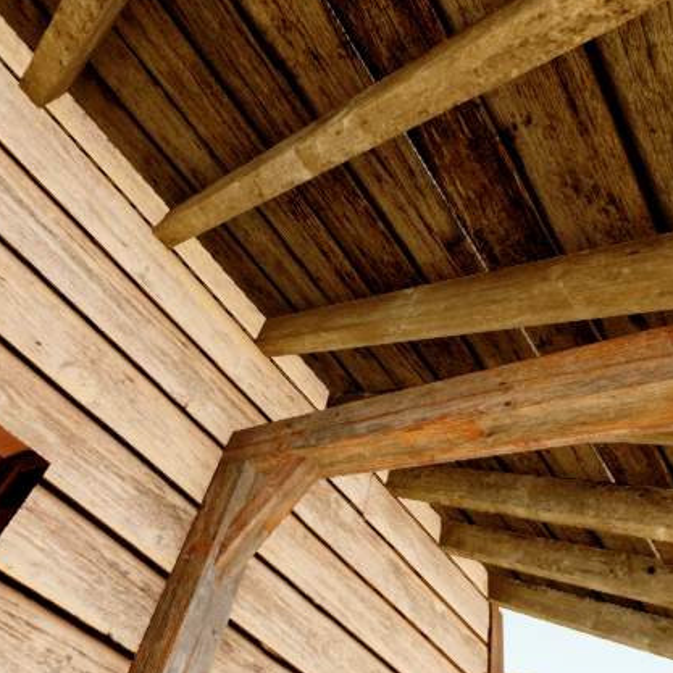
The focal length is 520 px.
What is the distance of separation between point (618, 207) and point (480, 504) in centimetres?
168

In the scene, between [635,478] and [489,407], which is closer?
[489,407]

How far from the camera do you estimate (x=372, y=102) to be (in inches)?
51.0

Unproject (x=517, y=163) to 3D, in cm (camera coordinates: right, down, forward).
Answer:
(47, -46, 147)

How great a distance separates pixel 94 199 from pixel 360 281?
1092 millimetres

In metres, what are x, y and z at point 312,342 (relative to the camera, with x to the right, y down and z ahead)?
(-0.12, 0.03, 2.22)

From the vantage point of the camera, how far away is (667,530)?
2143 mm

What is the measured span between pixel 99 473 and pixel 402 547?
1946mm

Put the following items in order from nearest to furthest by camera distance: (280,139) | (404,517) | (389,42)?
(389,42) → (280,139) → (404,517)

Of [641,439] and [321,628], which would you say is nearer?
[641,439]

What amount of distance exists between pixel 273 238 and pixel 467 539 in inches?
89.4

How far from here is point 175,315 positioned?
2081mm

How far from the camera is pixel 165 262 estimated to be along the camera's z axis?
212 cm

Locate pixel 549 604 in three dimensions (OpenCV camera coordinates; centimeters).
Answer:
(131, 169, 346)

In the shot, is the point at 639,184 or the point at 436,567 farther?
the point at 436,567

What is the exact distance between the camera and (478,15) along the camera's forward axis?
1.24 m

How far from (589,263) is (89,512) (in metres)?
1.65

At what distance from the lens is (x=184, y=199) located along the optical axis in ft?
7.03

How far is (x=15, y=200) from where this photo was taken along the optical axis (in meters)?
1.63

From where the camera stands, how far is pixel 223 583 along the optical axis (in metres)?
1.70

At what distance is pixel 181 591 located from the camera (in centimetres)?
163

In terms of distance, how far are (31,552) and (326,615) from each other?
4.60ft

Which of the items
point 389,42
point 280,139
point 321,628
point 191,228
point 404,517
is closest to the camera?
point 389,42
